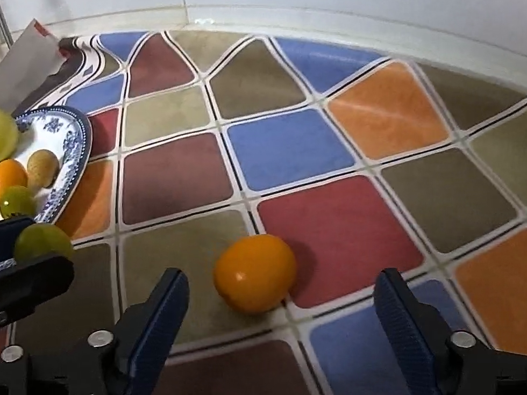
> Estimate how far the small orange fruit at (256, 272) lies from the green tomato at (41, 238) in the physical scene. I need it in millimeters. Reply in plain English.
From the green tomato at (41, 238) to the small orange fruit at (256, 272) it is 92 mm.
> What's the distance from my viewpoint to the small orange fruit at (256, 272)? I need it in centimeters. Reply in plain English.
In camera coordinates, the small orange fruit at (256, 272) has a depth of 12.5 cm.
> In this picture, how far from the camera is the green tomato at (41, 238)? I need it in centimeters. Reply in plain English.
The green tomato at (41, 238) lies at roughly 11.0 cm from the camera.
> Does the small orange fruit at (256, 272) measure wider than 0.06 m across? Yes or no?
No
